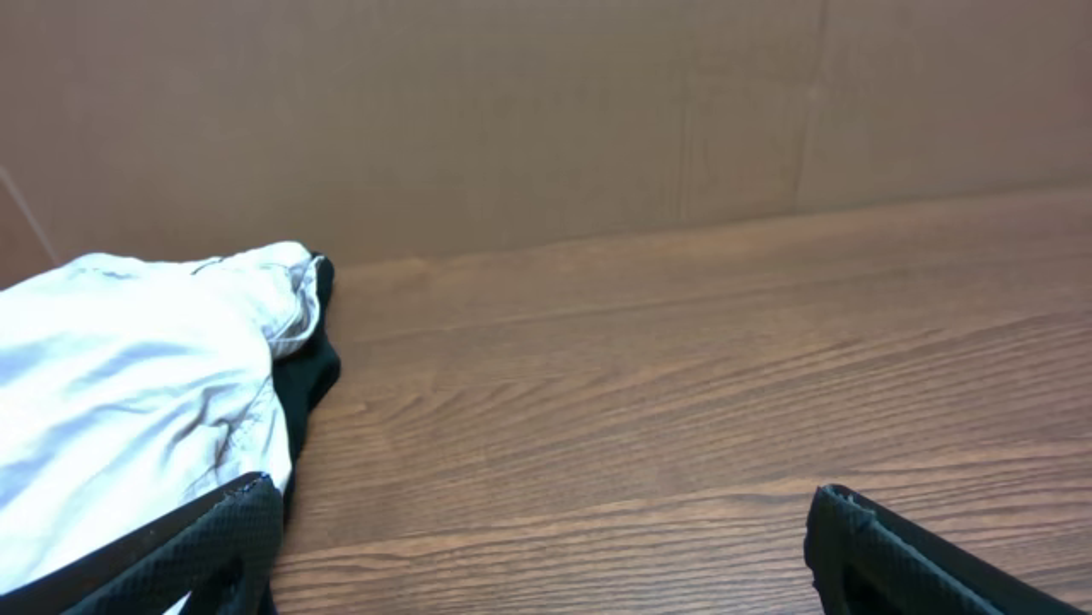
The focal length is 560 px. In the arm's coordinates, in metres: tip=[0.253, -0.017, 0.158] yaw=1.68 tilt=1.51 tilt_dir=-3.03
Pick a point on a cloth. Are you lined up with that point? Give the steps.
Cloth: at (142, 342)
Where the gripper would land if lowered vertically: below the image
Error right in the image ≈ -0.239 m
Error up in the image ≈ 0.199 m
Image right, in the arm's axes = (cos(yaw), sin(yaw)) = (cos(1.68), sin(1.68)) = (-0.109, 0.994)
Image up, in the arm's axes = (-sin(yaw), cos(yaw)) = (-0.994, -0.109)
Move = error right * image right + error up * image up = -0.239 * (-0.109, 0.994) + 0.199 * (-0.994, -0.109) = (-0.172, -0.259) m
Target = tip + move = (0.253, -0.017) + (-0.172, -0.259) = (0.081, -0.276) m
Length of the move = sqrt((-0.172)^2 + (-0.259)^2) = 0.311 m
Lined up (within 0.02 m)? 0.311 >= 0.02, so no
